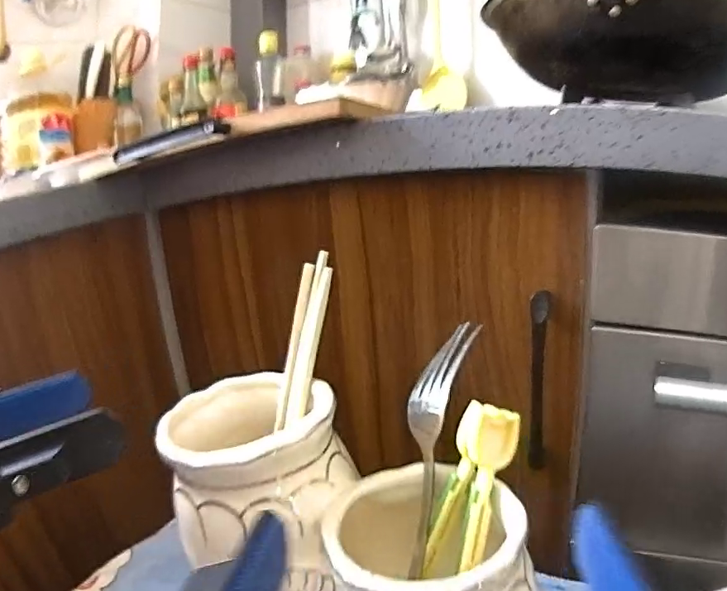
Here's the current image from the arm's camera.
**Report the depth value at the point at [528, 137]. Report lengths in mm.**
320 mm

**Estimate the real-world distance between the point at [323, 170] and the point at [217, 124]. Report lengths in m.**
0.095 m

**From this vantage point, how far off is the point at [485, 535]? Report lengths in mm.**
182 mm

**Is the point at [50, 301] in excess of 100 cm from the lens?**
no

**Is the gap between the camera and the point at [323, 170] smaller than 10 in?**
no

